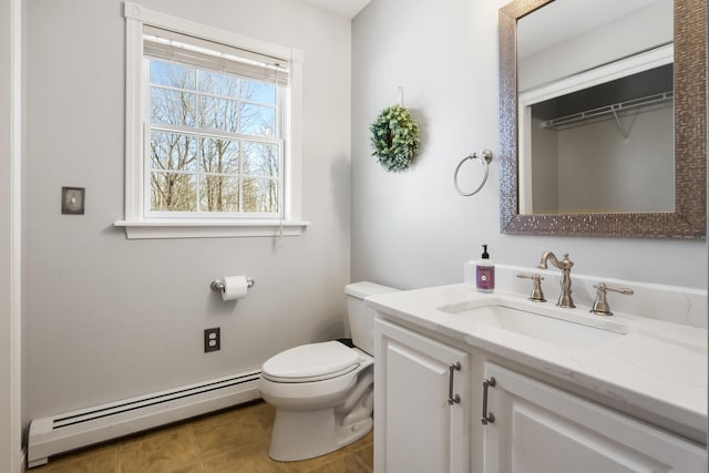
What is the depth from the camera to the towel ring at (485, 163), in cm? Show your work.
Opposite edges: (472, 152), (472, 196)
Real span parallel to the image plane ≈ 18.8 cm
Span in the image = 196 − 152 = 44 px
Focal length ≈ 350 px
Distance from the camera = focal length × real span / span in the image = 350 × 18.8 / 44 = 149.5 cm
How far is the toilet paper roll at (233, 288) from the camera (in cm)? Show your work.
Opposite edges: (223, 288), (248, 288)
Real span parallel to the image plane ≈ 13.9 cm
Span in the image = 248 − 223 = 25 px
Distance from the camera = focal length × real span / span in the image = 350 × 13.9 / 25 = 194.6 cm
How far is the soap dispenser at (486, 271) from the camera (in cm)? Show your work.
Opposite edges: (485, 244), (485, 292)
Real span parallel to the image plane ≈ 18.7 cm
Span in the image = 292 − 244 = 48 px
Distance from the camera = focal length × real span / span in the image = 350 × 18.7 / 48 = 136.4 cm
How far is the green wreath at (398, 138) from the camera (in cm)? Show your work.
Opposite edges: (395, 104), (395, 172)
Real span parallel to the image plane ≈ 36.3 cm
Span in the image = 172 − 104 = 68 px
Distance from the camera = focal length × real span / span in the image = 350 × 36.3 / 68 = 186.8 cm
